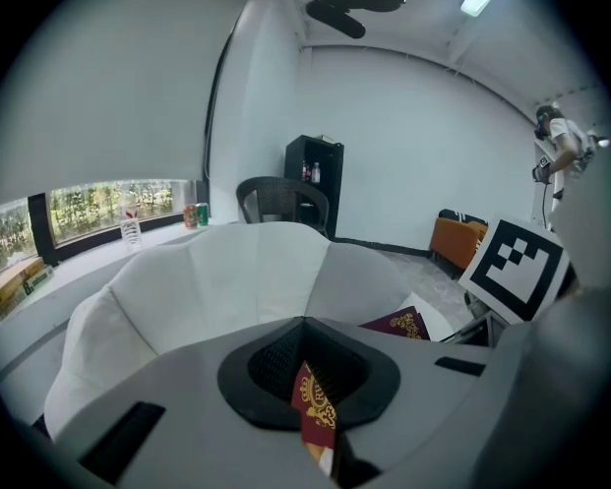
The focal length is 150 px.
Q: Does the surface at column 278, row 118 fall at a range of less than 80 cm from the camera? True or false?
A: False.
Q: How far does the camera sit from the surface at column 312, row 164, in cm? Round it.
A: About 125 cm.
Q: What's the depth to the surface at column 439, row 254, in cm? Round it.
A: About 145 cm.
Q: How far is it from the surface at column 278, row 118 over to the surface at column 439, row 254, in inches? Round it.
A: About 91 in.
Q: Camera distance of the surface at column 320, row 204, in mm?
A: About 948 mm.
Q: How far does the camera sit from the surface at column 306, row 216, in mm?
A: About 1474 mm.
